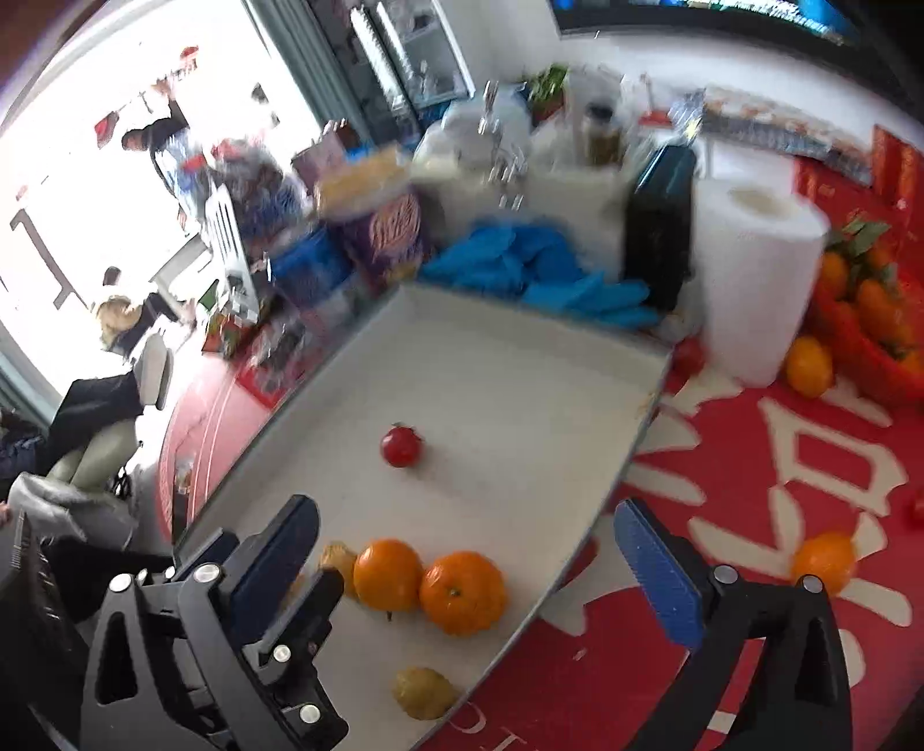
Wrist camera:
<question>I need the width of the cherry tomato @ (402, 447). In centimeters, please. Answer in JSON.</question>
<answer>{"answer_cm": 2.3}</answer>
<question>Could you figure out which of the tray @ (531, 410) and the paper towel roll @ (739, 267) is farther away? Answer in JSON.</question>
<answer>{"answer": "tray"}</answer>
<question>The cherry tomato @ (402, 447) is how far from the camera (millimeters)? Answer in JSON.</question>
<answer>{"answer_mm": 191}</answer>
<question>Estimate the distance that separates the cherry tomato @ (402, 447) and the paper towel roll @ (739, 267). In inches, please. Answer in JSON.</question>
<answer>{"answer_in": 7.8}</answer>
